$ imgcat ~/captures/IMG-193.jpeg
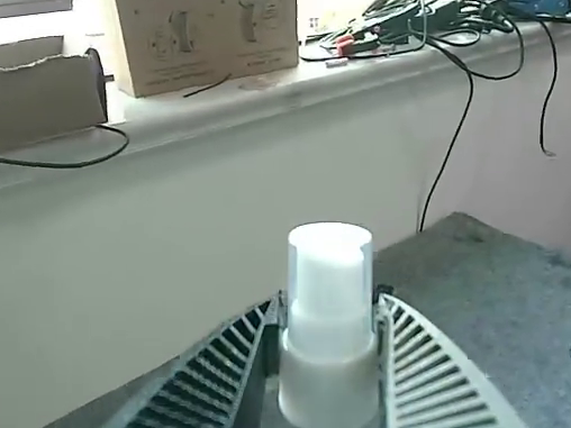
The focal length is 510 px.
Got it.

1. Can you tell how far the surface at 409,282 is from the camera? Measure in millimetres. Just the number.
630
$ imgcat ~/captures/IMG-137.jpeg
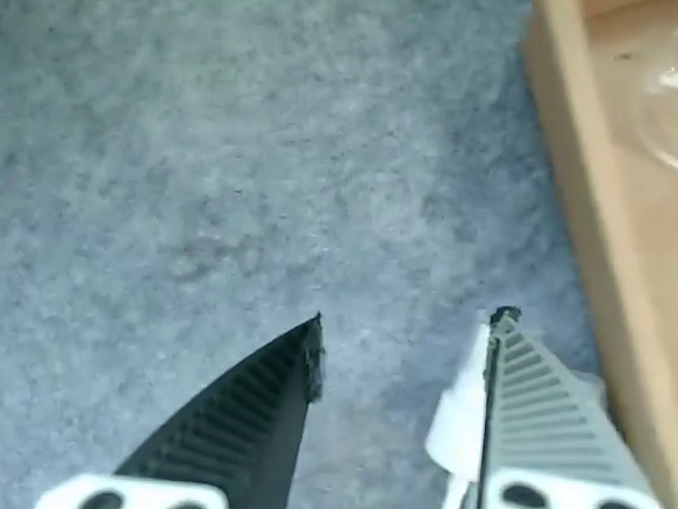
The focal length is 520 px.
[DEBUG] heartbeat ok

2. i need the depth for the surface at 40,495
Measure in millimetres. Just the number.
186
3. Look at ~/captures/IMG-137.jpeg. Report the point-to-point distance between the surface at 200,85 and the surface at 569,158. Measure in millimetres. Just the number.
105
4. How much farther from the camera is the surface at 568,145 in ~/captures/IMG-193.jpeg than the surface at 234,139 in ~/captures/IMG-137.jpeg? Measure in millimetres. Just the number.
773
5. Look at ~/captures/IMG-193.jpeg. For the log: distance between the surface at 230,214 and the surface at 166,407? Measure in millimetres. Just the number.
441
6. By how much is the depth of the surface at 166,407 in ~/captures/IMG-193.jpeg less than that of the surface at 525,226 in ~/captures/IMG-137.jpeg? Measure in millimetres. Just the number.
51
